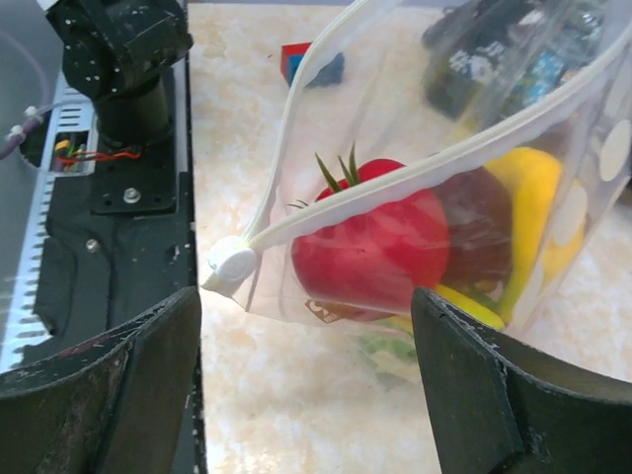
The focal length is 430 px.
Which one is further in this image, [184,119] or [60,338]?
[184,119]

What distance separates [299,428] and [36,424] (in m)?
0.26

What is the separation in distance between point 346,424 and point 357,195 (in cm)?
20.3

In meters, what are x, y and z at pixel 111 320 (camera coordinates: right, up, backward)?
(-0.151, -0.062, -0.314)

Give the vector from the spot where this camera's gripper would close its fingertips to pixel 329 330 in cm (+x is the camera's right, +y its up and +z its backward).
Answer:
(1.4, -5.2, -18.5)

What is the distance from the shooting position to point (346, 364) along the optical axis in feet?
1.05

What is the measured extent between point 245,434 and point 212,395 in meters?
0.04

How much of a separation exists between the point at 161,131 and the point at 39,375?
361 mm

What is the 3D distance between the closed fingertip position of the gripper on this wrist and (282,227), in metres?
0.03

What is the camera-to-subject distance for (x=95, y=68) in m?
0.30

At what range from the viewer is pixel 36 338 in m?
0.30

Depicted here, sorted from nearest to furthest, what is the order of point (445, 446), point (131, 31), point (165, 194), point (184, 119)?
1. point (445, 446)
2. point (131, 31)
3. point (165, 194)
4. point (184, 119)

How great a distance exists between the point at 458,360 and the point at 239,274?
0.08 m

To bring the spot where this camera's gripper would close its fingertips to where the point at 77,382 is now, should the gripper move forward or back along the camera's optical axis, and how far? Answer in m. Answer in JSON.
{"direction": "back", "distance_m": 0.077}

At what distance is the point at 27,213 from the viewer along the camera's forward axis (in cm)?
35.3

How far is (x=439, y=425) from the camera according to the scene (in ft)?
0.38

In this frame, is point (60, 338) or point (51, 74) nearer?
point (60, 338)

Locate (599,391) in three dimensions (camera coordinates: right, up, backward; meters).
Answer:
(0.045, -0.024, -0.066)

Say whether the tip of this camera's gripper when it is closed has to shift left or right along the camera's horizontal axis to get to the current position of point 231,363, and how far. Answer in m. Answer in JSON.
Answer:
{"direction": "left", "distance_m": 0.059}

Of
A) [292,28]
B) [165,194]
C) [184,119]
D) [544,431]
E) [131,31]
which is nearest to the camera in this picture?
[544,431]

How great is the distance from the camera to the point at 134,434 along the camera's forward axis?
9.2 centimetres

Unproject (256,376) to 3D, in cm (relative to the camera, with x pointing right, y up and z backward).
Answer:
(-4.3, -10.1, -30.8)

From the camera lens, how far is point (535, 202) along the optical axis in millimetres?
171

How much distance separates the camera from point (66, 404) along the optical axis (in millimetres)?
66

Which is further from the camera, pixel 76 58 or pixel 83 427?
pixel 76 58

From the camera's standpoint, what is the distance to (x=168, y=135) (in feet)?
1.35

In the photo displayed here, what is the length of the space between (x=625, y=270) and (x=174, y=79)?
1.644 ft
